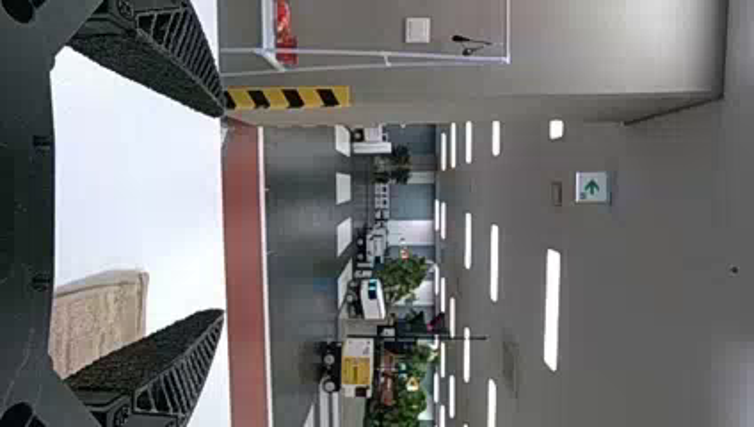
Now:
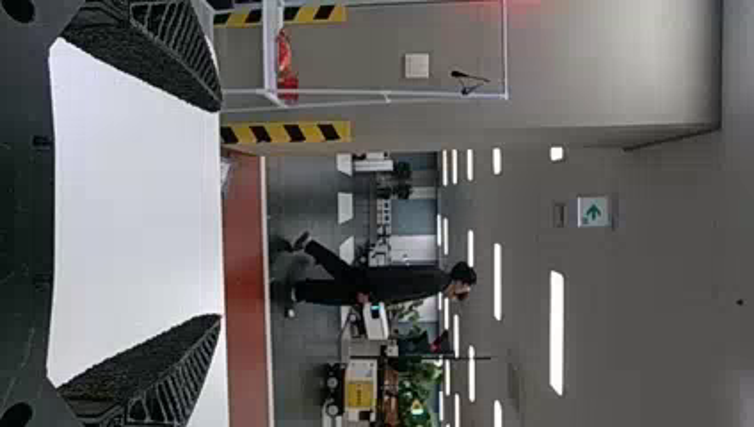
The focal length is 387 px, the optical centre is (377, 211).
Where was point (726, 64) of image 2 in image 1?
[730, 31]
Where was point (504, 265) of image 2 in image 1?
[501, 246]
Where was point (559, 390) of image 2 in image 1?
[553, 367]
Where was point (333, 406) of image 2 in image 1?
[330, 383]
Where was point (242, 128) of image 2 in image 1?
[240, 93]
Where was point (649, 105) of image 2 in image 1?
[651, 73]
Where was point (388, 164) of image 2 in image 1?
[387, 146]
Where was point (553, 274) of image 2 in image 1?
[550, 253]
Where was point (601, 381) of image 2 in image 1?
[595, 355]
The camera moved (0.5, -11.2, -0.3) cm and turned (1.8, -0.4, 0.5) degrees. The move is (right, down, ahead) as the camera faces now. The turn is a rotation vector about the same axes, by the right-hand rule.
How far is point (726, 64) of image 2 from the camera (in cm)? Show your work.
Match in image 1: (730, 31)
Lens distortion: small
Without the rotation = (730, 31) rotated by (-1.8, 0.4, -0.5) degrees = (728, 41)
Shift in y = 41 - 64 = -23 px
Pixels from centre = 41 - 211 = -170 px
Depth = (focal length · move down - pixels from centre · move ahead) / shift = (387 · (-11.2) - (-170) · (-0.3)) / (-23) = (-4334.4 - 51) / (-23) = -4385.4 / (-23) = 190.7 cm
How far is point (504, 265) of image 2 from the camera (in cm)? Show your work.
Match in image 1: (501, 246)
Lens distortion: small
Without the rotation = (501, 246) rotated by (-1.8, 0.4, -0.5) degrees = (505, 257)
Shift in y = 257 - 265 = -8 px, too small to triangulate
Depth ≈ 607.3 cm
